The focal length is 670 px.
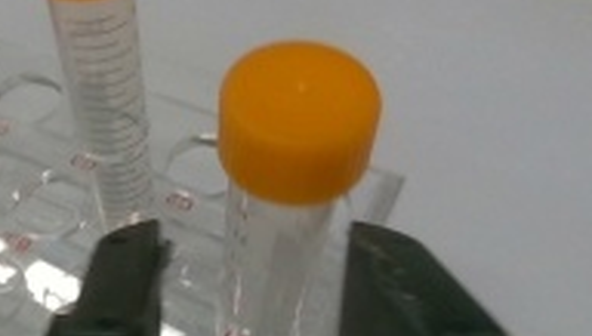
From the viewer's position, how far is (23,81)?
16.1cm

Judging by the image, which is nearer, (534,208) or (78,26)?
(78,26)

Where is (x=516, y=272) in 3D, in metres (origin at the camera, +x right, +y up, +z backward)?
(0.068, -0.033, -0.221)

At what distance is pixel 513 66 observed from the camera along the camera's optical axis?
290mm

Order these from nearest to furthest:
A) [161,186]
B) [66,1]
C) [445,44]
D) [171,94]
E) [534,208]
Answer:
1. [66,1]
2. [161,186]
3. [534,208]
4. [171,94]
5. [445,44]

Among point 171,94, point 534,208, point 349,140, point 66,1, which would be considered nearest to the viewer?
point 349,140

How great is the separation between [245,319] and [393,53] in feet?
0.69

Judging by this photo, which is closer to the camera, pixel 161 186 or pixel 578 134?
pixel 161 186

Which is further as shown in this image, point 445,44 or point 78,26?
point 445,44

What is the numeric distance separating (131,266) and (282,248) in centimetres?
2.3

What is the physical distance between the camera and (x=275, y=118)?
0.09 metres

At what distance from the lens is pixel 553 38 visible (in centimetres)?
30.4

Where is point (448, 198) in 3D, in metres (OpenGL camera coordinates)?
(0.051, -0.011, -0.239)

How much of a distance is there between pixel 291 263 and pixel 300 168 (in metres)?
0.01

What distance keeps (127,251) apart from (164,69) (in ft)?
0.62

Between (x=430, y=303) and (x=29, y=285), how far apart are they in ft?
0.26

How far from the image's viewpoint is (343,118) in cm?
8.5

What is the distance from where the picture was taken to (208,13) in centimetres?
29.8

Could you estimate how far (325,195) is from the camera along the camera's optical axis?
89mm

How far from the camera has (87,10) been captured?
117mm

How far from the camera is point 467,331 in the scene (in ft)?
0.25

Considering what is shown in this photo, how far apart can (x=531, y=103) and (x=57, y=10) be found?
0.20 m

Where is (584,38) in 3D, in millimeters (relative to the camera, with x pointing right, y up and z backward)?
(116, 52, -305)
